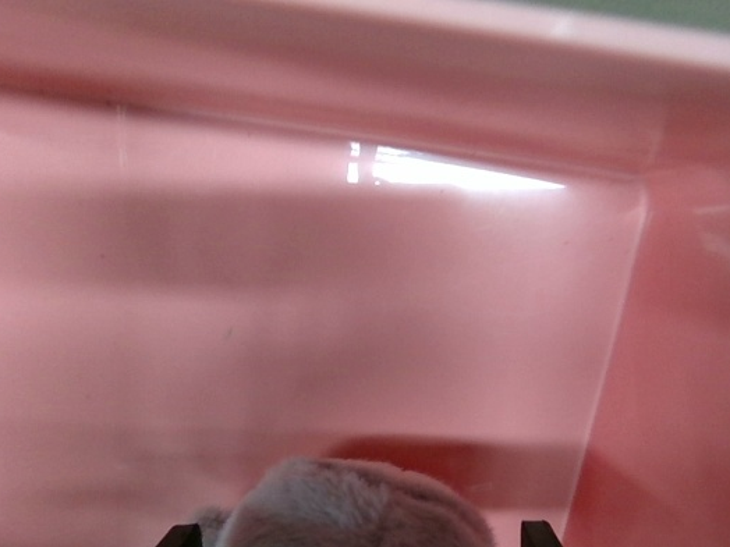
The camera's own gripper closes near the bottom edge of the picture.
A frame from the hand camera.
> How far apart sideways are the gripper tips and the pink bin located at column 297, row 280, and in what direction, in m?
I'd say 0.021 m left.
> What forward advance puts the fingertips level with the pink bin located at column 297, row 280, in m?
The pink bin located at column 297, row 280 is 0.018 m ahead.
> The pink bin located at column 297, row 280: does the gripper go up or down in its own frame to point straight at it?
Go up.
